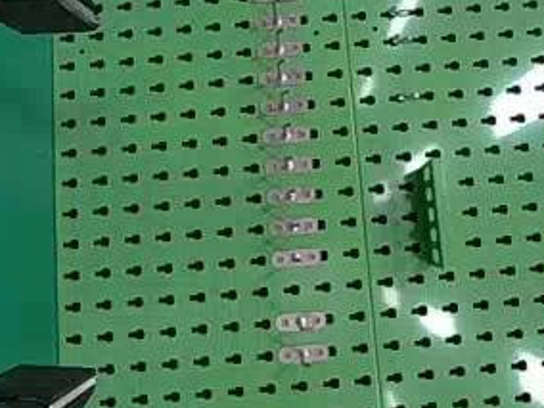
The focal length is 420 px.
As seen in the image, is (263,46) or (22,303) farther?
(263,46)

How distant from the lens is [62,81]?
722 mm

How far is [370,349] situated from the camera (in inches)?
25.35

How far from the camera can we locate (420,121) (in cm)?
66.9

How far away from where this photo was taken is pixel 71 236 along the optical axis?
0.697m

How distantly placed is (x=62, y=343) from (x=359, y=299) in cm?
47.7

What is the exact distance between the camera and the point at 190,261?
67.7 centimetres

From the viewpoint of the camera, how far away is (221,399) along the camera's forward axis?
2.151ft

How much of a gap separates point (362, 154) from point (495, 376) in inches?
16.20

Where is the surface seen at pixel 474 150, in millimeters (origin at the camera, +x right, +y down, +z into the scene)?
(335, -89, 658)

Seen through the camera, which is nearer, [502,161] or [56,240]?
[502,161]

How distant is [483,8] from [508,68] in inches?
4.45

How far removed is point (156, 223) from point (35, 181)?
0.189 m

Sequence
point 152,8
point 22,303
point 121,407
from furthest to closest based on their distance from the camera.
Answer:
point 152,8 > point 121,407 > point 22,303

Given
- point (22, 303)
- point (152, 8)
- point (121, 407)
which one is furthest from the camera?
point (152, 8)

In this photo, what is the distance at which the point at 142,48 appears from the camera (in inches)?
28.21

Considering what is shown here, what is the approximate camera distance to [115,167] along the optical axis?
27.63 inches

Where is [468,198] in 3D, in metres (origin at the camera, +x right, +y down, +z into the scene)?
(0.322, -0.009, 0.652)

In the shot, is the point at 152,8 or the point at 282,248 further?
the point at 152,8

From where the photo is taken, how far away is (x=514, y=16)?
67.1 centimetres

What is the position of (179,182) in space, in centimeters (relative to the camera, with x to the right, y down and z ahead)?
(-15.0, -3.5, 69.1)

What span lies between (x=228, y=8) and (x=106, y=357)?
0.608 metres

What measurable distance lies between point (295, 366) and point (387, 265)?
216 mm
